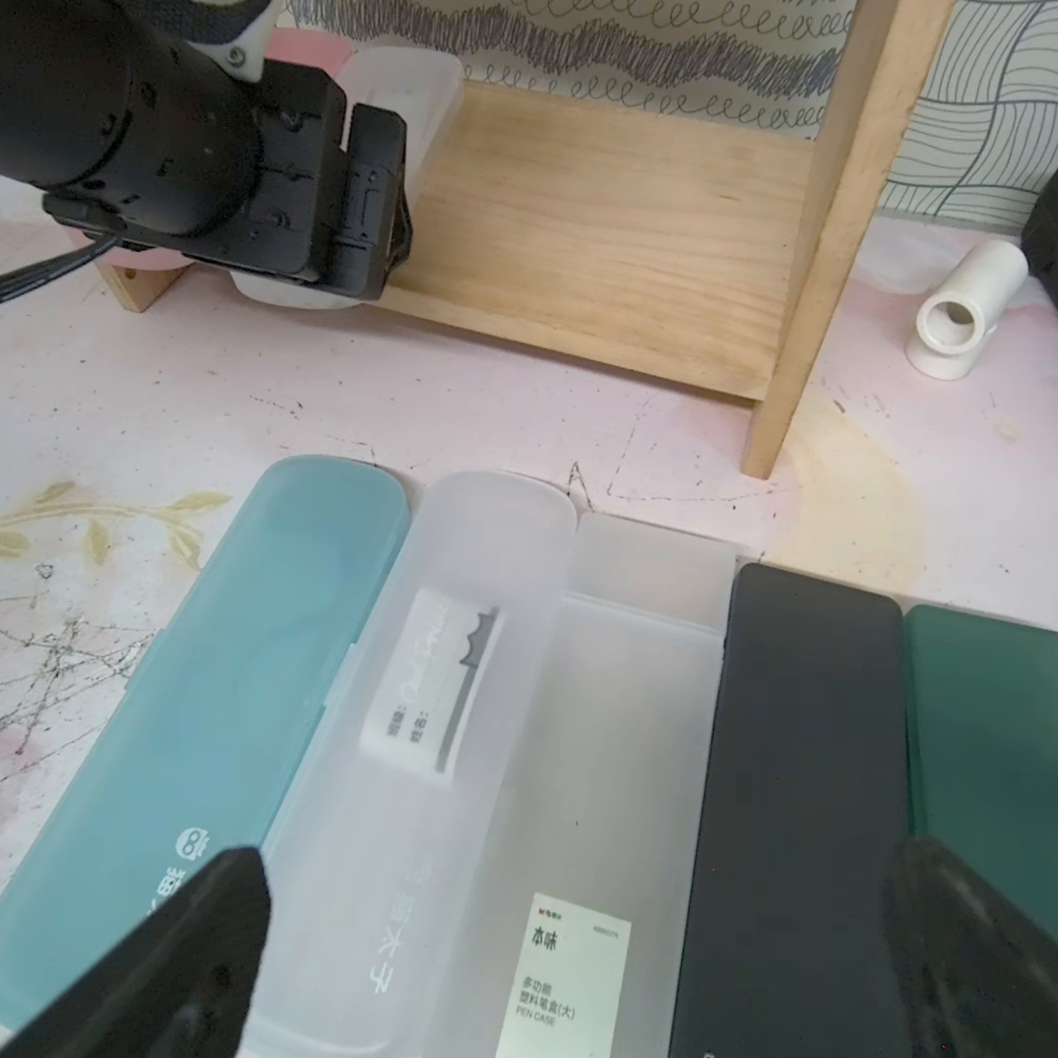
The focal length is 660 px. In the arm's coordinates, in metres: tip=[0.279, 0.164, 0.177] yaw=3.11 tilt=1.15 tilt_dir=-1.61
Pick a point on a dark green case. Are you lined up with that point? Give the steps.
Dark green case: pixel (1008, 756)
Going straight down, the gripper lands at: (563, 985)
Error right in the picture ≈ 0.163 m
Error up in the picture ≈ 0.067 m
Picture right, in the arm's axes = (cos(yaw), sin(yaw)) = (cos(3.11), sin(3.11)) = (-1.000, 0.032)
Picture up, in the arm's axes = (-sin(yaw), cos(yaw)) = (-0.032, -1.000)
Move = error right × picture right + error up × picture up = 0.163 × (-1.000, 0.032) + 0.067 × (-0.032, -1.000) = (-0.165, -0.062) m
Target = tip + move = (0.279, 0.164) + (-0.165, -0.062) = (0.114, 0.102) m
Length of the move = √((-0.165)² + (-0.062)²) = 0.176 m
Lined up (within 0.02 m)? 0.176 ≥ 0.02, so no
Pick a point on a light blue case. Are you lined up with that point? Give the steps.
Light blue case: pixel (175, 793)
Going straight down, the gripper lands at: (563, 985)
Error right in the picture ≈ -0.144 m
Error up in the picture ≈ 0.053 m
Picture right, in the arm's axes = (cos(yaw), sin(yaw)) = (cos(3.11), sin(3.11)) = (-1.000, 0.032)
Picture up, in the arm's axes = (-sin(yaw), cos(yaw)) = (-0.032, -1.000)
Move = error right × picture right + error up × picture up = -0.144 × (-1.000, 0.032) + 0.053 × (-0.032, -1.000) = (0.142, -0.058) m
Target = tip + move = (0.279, 0.164) + (0.142, -0.058) = (0.421, 0.106) m
Length of the move = √(0.142² + (-0.058)²) = 0.153 m
Lined up (within 0.02 m)? 0.153 ≥ 0.02, so no
